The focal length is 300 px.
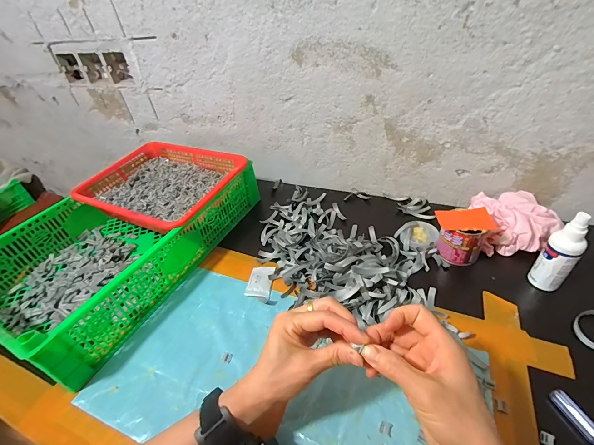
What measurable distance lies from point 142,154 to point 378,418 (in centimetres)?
70.1

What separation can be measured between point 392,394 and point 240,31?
640 mm

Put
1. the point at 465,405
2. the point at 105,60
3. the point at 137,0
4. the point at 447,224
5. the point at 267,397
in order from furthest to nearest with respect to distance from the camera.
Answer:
the point at 105,60
the point at 137,0
the point at 447,224
the point at 267,397
the point at 465,405

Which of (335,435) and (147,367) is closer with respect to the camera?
(335,435)

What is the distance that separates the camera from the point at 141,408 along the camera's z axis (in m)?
0.376

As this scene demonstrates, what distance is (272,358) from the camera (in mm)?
293

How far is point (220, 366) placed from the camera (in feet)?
1.341

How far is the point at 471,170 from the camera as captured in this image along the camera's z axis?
0.569 metres

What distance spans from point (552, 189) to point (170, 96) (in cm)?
81.6

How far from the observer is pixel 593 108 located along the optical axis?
448 millimetres

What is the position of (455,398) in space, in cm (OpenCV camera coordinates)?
(12.2, 13.6, 23.3)

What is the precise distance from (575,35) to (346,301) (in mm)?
475

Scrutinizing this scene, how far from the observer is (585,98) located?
444mm

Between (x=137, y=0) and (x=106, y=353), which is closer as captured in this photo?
(x=106, y=353)

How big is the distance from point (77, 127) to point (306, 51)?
0.798 metres

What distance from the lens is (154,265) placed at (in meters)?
0.482

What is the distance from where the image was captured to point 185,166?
0.688 meters

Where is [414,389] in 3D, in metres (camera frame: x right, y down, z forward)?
(0.095, 0.135, 0.245)

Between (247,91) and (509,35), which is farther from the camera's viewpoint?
(247,91)

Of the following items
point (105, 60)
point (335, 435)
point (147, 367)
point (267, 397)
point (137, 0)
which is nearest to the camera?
point (267, 397)

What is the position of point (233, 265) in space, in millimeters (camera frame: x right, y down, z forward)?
(-115, 78, 546)

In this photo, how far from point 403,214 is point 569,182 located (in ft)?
0.903

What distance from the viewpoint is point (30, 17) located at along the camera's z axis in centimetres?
73.2
